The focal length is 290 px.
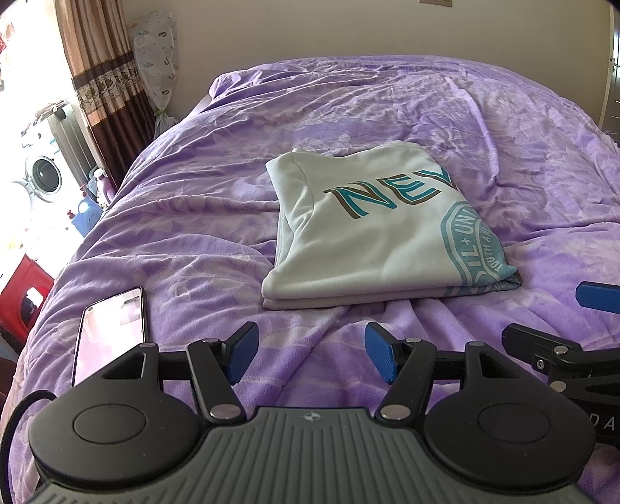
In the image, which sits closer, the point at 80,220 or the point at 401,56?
the point at 401,56

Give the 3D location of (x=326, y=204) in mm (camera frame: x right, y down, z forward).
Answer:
(18, -58, 303)

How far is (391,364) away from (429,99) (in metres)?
0.76

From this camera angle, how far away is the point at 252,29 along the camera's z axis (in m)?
1.44

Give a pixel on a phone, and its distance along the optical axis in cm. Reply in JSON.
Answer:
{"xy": [111, 330], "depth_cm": 20.2}

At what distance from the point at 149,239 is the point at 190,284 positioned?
133 mm

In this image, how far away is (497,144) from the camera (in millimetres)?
470

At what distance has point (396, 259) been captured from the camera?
0.25 meters

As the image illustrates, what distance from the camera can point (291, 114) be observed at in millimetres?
596

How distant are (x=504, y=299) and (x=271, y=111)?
0.60 m

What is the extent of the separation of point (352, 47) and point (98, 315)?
202.9 cm

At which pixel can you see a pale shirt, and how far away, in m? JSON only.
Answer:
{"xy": [372, 240], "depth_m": 0.267}

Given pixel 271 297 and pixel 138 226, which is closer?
pixel 271 297

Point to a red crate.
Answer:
(23, 299)

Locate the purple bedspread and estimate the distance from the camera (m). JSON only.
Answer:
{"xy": [504, 128], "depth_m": 0.518}

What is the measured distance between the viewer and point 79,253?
311mm

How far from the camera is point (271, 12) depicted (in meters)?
1.35

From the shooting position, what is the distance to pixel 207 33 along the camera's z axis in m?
1.42

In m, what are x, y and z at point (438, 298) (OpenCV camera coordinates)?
(0.118, 0.036, 0.243)

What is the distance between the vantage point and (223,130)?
53.6cm

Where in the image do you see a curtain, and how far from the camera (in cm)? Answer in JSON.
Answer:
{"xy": [105, 93], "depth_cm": 107.3}

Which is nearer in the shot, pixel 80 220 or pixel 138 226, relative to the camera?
pixel 138 226
